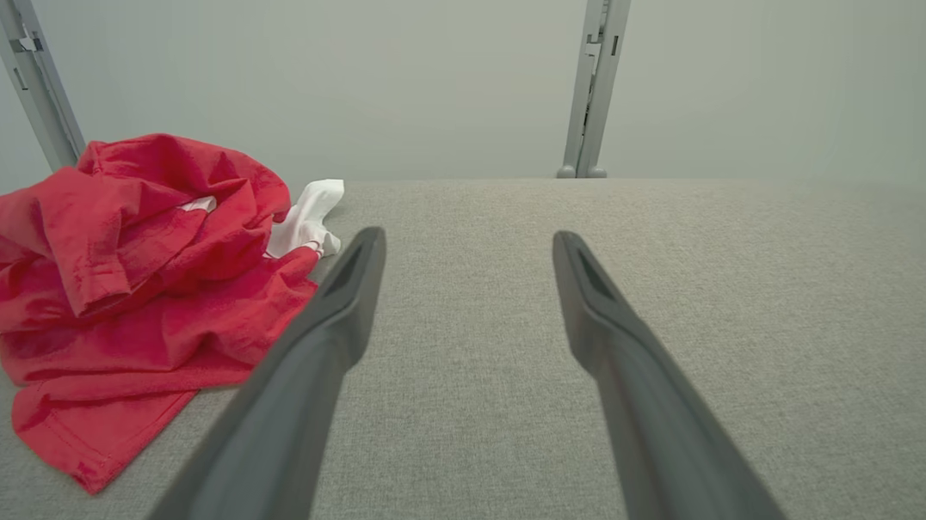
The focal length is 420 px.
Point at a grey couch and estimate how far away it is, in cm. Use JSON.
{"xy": [817, 289], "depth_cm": 33.7}
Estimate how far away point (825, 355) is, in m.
0.28
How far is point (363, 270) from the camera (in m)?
0.09
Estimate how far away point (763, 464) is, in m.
0.22
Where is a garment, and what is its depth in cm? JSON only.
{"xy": [117, 321], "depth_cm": 25.9}
